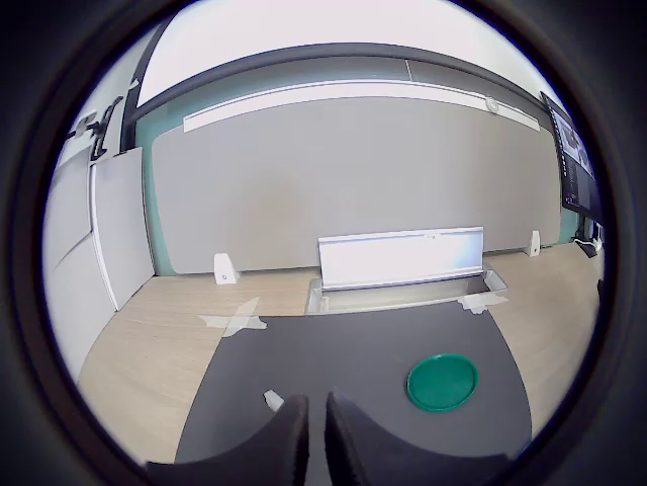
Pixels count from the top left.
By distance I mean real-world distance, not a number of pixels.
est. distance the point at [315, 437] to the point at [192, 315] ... 31.8 centimetres
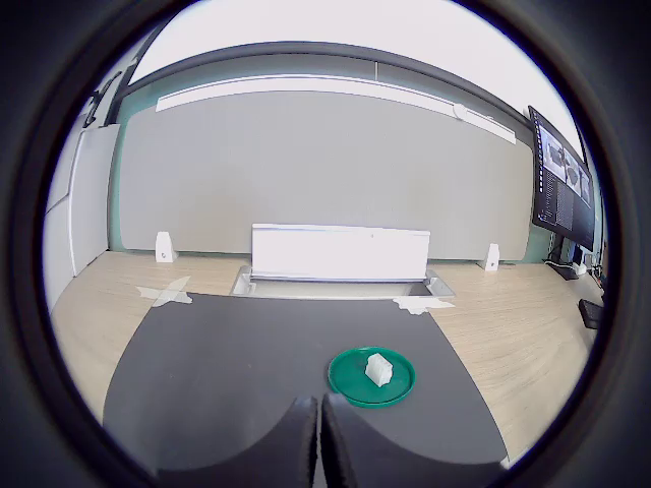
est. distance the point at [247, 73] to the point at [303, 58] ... 11.6 centimetres
